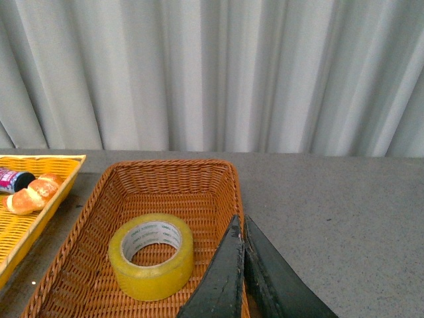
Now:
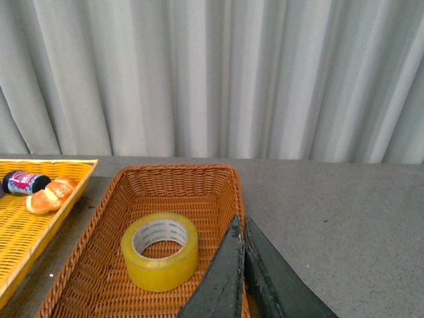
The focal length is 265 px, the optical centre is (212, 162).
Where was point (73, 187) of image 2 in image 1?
[59, 185]
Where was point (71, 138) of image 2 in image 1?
[58, 132]
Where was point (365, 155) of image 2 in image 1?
[368, 148]
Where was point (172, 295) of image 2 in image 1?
[165, 305]
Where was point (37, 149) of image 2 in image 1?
[22, 143]
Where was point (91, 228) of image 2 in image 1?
[76, 232]
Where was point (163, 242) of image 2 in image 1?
[155, 245]
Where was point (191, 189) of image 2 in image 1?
[186, 186]
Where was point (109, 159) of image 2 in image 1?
[99, 154]
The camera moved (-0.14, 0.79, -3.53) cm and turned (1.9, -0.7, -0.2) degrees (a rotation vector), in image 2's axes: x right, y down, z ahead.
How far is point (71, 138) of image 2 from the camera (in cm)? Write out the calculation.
In image 1: (58, 132)
Lens distortion: small
With the camera's turn undone = (58, 132) rotated by (-1.9, 0.7, 0.2) degrees = (63, 141)
Shift in x = 63 − 71 = -8 px, too small to triangulate
Estimated depth ≈ 70.0 cm
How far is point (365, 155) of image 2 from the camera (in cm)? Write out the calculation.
In image 1: (368, 148)
Lens distortion: small
With the camera's turn undone = (368, 148) rotated by (-1.9, 0.7, 0.2) degrees = (372, 157)
Shift in x = 372 − 365 = 7 px, too small to triangulate
Estimated depth ≈ 72.0 cm
